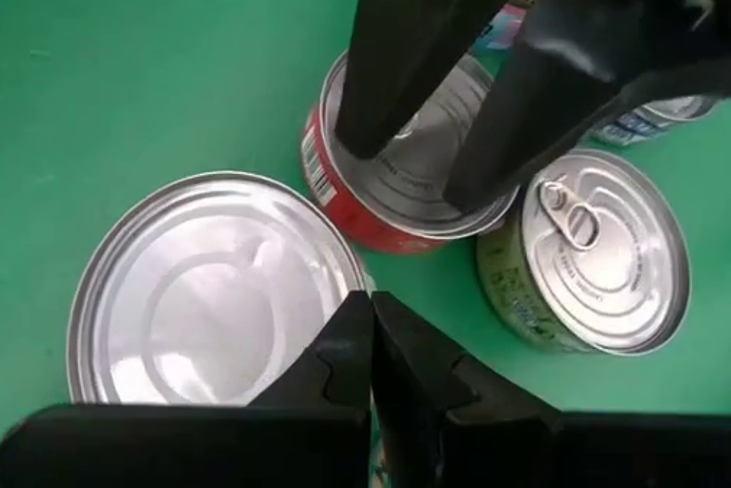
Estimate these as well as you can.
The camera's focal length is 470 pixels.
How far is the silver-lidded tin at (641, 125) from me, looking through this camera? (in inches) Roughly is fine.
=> About 9 inches.
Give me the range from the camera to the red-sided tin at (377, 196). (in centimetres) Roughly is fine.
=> 17 centimetres or so.
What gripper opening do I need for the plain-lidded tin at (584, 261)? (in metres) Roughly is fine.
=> 0.08 metres or so.
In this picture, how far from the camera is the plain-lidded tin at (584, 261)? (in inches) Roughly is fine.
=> Close to 7 inches.
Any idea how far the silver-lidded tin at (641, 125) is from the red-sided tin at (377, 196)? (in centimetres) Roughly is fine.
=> About 16 centimetres, straight-line.
